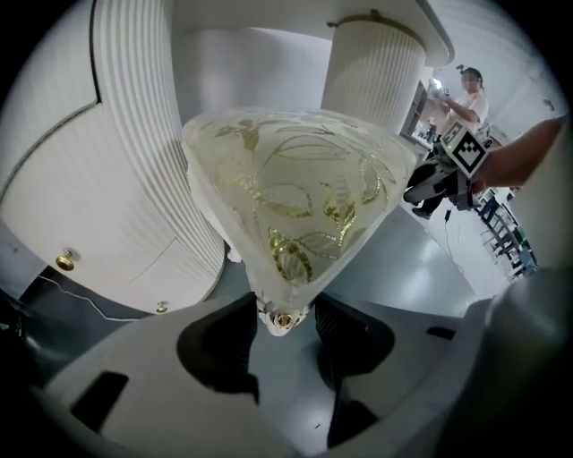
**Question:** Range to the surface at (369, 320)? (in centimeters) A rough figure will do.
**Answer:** It's roughly 5 centimeters from the lens.

